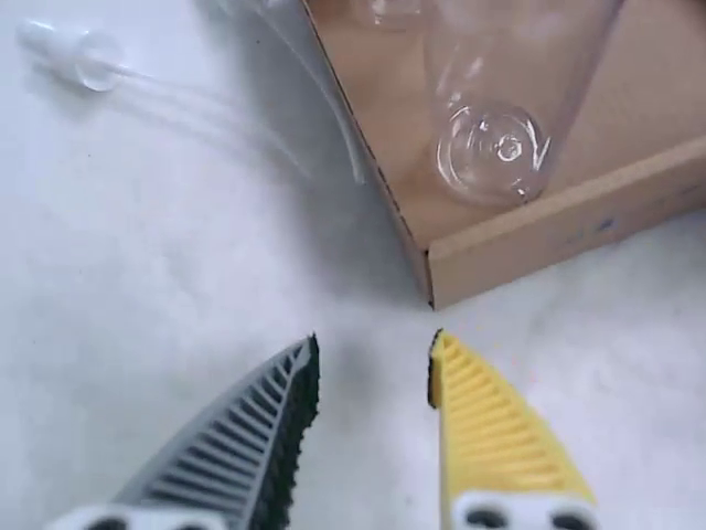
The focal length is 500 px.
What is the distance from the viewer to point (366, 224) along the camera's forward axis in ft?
0.581

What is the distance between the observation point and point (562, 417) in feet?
0.484

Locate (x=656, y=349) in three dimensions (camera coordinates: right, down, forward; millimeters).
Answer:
(90, 25, 149)

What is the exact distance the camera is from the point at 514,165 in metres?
0.171

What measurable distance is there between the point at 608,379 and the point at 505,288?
0.039m

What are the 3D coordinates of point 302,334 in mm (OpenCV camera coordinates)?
(-17, 23, 169)

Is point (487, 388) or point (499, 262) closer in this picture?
point (487, 388)

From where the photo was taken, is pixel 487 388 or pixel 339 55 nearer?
pixel 487 388

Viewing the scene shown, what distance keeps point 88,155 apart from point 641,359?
217 millimetres

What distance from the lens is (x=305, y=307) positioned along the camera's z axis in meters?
0.172

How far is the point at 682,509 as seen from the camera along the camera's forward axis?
0.135 metres

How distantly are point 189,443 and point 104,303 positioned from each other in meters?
0.114

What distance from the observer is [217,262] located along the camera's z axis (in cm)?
18.3

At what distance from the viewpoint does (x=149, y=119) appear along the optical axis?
20.7cm

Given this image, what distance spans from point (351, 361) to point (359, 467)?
3.2 cm

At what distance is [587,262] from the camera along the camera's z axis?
0.160 meters

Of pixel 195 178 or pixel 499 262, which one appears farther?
pixel 195 178

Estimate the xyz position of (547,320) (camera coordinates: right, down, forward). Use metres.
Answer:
(0.061, 0.017, 0.157)

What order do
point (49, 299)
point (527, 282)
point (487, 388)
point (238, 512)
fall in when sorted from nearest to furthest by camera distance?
point (238, 512) → point (487, 388) → point (527, 282) → point (49, 299)

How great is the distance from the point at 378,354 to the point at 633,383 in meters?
0.076

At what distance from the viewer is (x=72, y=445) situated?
17.2 cm

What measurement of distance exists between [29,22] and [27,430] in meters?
0.191

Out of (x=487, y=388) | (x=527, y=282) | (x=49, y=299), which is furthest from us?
(x=49, y=299)
